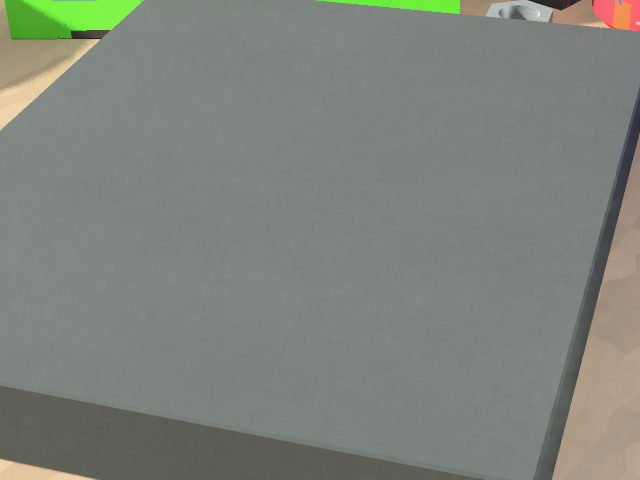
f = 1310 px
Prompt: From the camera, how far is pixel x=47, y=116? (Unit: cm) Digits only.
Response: 44.5

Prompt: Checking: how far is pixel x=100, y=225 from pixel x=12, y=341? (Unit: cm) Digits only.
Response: 5.8

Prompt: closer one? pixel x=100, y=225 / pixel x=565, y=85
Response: pixel x=100, y=225

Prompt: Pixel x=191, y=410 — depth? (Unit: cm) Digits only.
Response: 31.3

